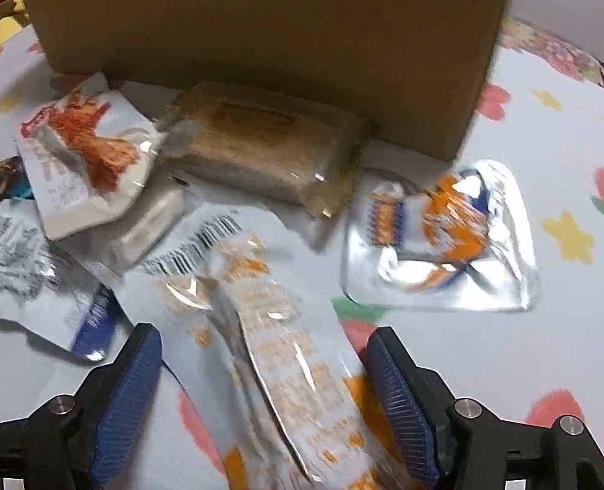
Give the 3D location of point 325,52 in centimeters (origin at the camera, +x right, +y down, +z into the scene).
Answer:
(1.2, -8.3, 15.1)

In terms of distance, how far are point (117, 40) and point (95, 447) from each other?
219mm

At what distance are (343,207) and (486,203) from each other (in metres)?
0.06

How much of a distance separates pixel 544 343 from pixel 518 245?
0.04 m

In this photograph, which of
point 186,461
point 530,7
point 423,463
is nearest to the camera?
point 423,463

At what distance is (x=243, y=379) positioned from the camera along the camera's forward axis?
4.20 inches

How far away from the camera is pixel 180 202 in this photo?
0.15 metres

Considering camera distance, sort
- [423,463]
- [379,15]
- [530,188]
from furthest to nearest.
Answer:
[530,188] > [379,15] > [423,463]

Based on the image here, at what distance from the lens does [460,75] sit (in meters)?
0.13

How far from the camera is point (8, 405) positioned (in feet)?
0.35

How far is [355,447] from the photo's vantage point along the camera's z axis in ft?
0.31

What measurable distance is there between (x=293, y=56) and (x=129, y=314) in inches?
5.12

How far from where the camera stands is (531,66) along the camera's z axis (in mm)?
241

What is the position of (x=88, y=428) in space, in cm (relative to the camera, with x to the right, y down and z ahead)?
(-4.5, 4.0, 6.6)

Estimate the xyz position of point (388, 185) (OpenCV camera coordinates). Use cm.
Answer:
(3.6, -2.4, 15.3)

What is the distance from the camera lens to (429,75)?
140 millimetres

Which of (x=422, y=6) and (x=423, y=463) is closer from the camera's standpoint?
(x=423, y=463)

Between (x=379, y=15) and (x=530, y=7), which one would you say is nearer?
(x=379, y=15)

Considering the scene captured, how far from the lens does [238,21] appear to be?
152 millimetres

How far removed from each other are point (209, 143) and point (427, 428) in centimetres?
13.4

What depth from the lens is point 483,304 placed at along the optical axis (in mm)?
134

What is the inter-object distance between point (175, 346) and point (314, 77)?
0.13 metres
